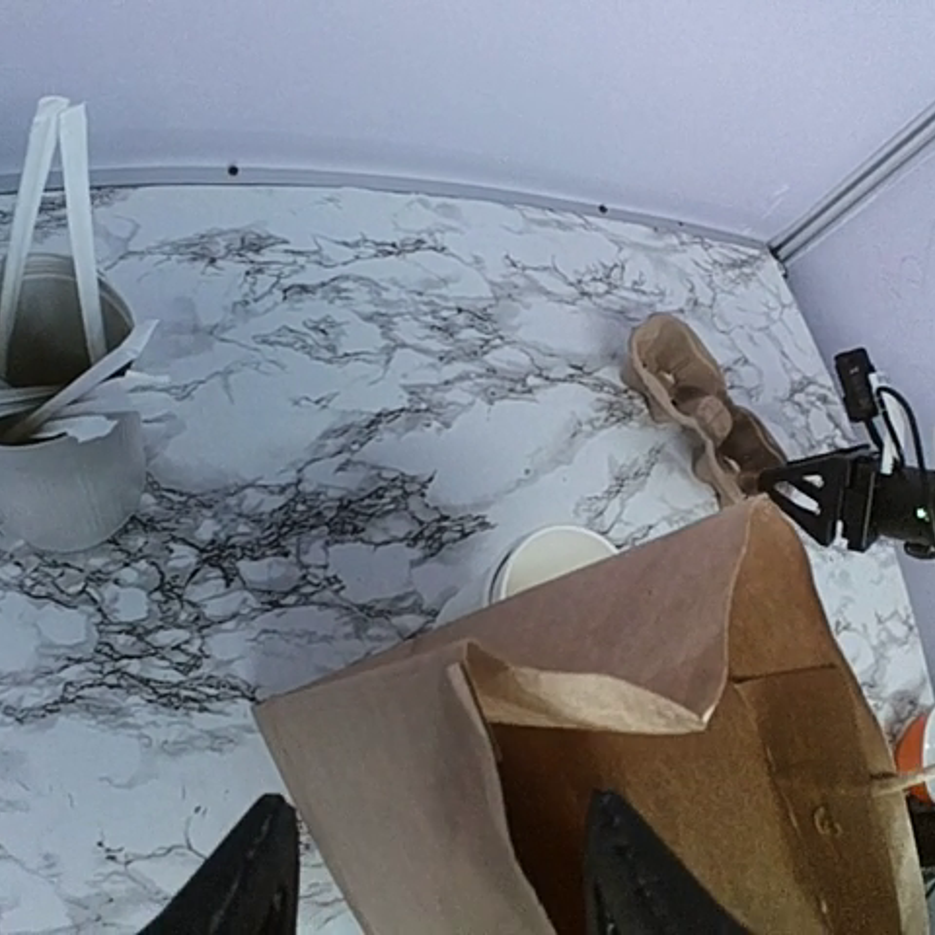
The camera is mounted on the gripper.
- To drag the brown paper bag seen at (674, 676) toward the centre of the photo, which way should it be pulled, left or right?
- left
- If the camera wanted to lean toward the lidless white cup seen at (63, 491), which way would it lean, right or left?
- left
- Which side of the frame, left or right, holds the lidless white cup seen at (63, 491)?
- left
